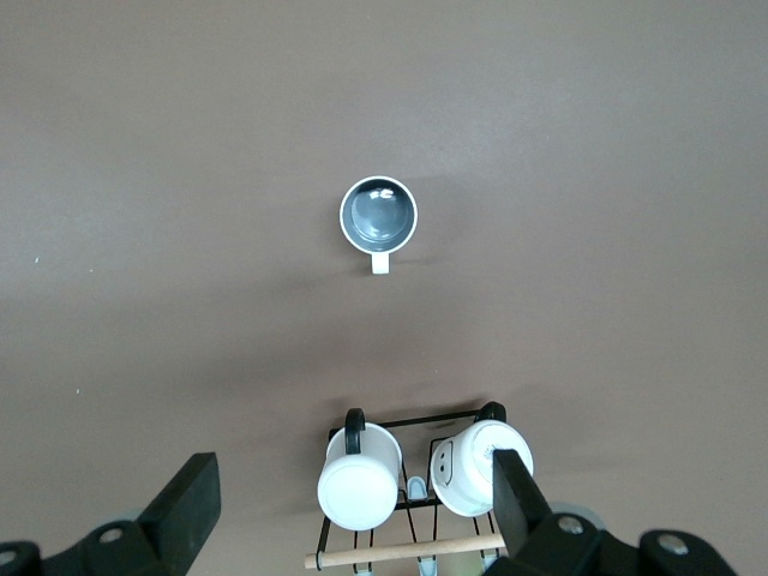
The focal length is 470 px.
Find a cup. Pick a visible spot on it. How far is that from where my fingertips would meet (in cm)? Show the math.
Where the fingertips would meet: pixel (356, 458), depth ≈ 16.4 cm
Cup: pixel (364, 456), depth ≈ 50.1 cm
Forward = object depth − fingertip depth = 50.1 − 16.4 = 33.7 cm
Right of the fingertips ≈ -1.4 cm
Down from the fingertips ≈ 12.1 cm
Total distance = √(forward² + right² + down²) = √(33.7² + (-1.4)² + 12.1²) = 35.8 cm
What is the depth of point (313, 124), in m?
0.56
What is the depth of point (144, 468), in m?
0.67
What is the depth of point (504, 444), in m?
0.50
